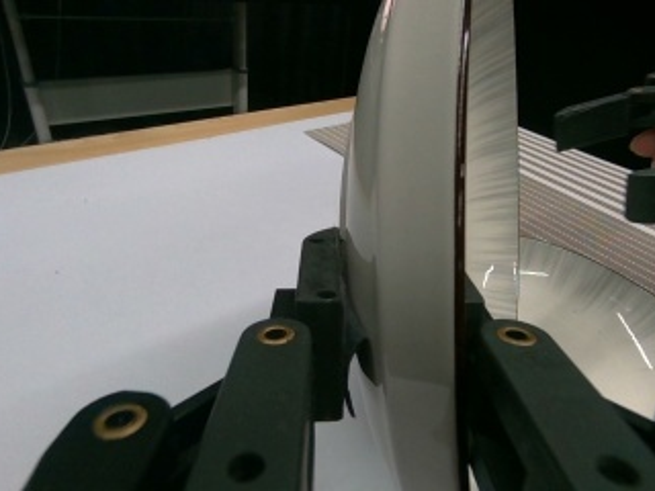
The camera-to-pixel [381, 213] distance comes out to three inches.
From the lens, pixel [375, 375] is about three inches away.
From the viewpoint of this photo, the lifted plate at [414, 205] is three inches away.
